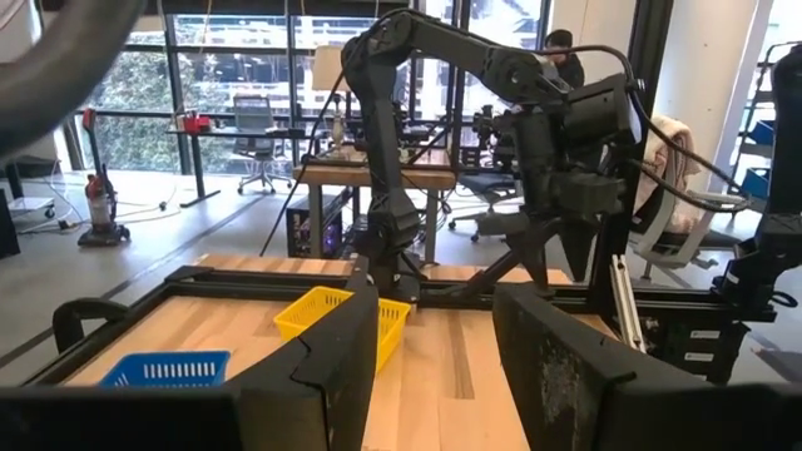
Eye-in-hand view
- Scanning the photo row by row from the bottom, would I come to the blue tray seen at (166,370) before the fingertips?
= yes
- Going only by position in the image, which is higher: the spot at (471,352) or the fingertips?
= the fingertips
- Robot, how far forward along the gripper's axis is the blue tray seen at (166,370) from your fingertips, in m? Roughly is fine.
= 0.26
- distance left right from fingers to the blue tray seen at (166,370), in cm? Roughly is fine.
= left by 27
